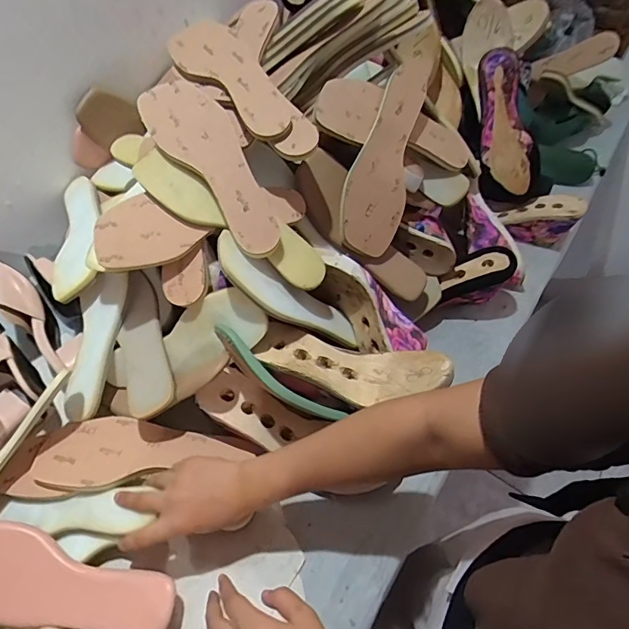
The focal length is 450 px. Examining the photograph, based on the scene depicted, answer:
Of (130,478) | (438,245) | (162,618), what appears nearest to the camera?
(162,618)

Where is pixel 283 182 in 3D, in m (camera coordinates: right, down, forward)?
(-0.040, -0.166, 0.567)

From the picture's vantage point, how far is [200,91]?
53.3 centimetres

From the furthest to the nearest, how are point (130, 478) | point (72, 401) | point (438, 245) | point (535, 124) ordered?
point (535, 124), point (438, 245), point (72, 401), point (130, 478)

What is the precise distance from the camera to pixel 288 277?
52.9 cm

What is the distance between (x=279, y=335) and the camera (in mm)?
551

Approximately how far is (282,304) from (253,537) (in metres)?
0.265

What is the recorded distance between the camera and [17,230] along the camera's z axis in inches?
26.71

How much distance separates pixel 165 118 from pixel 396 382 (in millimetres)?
408

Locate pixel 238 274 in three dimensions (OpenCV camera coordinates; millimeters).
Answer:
(-83, -43, 492)

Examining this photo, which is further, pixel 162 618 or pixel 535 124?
pixel 535 124

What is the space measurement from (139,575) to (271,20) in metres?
0.672

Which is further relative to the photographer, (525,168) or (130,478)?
(525,168)

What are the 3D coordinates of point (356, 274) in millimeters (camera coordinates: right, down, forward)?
(52, -50, 559)

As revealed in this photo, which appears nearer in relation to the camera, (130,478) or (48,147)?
(130,478)

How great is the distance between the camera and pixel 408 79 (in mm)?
577

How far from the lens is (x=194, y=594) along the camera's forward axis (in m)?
0.470

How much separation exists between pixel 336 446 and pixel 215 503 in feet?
0.448

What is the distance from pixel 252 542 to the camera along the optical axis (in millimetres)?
504

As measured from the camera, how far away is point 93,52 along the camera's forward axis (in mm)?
642

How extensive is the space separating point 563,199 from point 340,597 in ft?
2.157

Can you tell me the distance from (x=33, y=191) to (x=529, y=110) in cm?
88.6

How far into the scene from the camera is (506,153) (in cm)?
71.8
